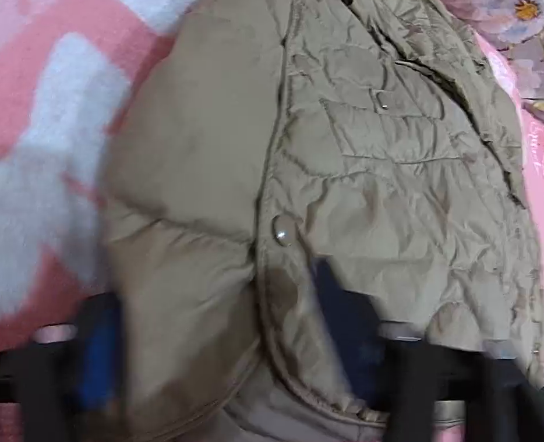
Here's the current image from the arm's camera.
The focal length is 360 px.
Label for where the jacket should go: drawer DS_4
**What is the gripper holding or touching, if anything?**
Its fingers are spread on either side of part of a khaki padded garment, but it isn't clear that they are gripping it.

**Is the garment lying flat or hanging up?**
Lying flat, somewhat creased

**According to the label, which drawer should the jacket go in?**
Drawer DS_4

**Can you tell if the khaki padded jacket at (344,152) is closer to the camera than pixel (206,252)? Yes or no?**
No

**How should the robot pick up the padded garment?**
Pinch a thick fold of the fabric and lift slowly, so that it doesn't slip or catch on the snap buttons.

